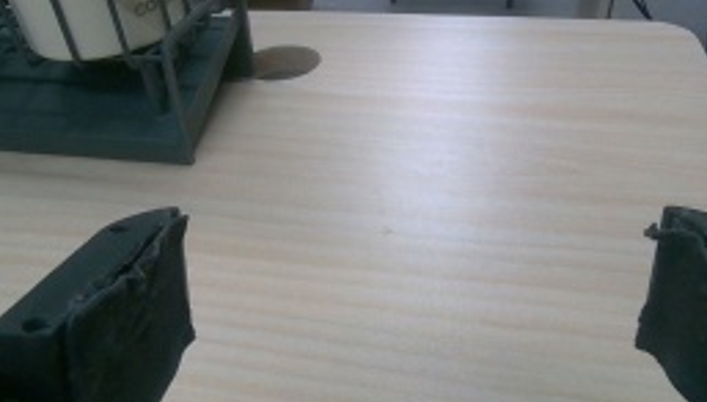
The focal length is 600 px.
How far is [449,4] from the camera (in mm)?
2142

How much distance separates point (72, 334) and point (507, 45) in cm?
34.8

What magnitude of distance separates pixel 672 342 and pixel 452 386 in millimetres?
102

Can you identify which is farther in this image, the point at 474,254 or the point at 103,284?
the point at 474,254

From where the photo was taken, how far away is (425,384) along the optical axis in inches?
7.24

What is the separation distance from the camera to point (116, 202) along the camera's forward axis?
0.873 ft

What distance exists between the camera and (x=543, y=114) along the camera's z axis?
303 millimetres

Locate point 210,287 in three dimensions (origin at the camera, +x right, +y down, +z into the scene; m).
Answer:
(-0.053, 0.032, 0.222)

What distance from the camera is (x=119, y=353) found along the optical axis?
7.4 cm

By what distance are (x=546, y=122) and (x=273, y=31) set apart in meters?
0.204

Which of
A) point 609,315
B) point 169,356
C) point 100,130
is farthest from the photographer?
point 100,130

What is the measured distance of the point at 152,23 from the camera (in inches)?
10.66

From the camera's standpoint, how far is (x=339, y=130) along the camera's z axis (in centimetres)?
30.2

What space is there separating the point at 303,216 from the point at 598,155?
0.451 feet

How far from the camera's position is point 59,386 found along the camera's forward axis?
0.208 ft

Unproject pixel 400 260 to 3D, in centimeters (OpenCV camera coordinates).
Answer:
(1.8, 2.2, 22.7)

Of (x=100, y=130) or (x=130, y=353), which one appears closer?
(x=130, y=353)

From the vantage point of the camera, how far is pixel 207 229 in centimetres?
24.8

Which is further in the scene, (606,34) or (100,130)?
(606,34)

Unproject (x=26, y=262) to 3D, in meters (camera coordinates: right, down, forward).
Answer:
(-0.130, 0.025, 0.239)

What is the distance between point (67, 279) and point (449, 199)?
197mm

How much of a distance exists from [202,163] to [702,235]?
238 mm

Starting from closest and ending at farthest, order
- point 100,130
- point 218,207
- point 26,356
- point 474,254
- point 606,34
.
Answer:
point 26,356 < point 474,254 < point 218,207 < point 100,130 < point 606,34
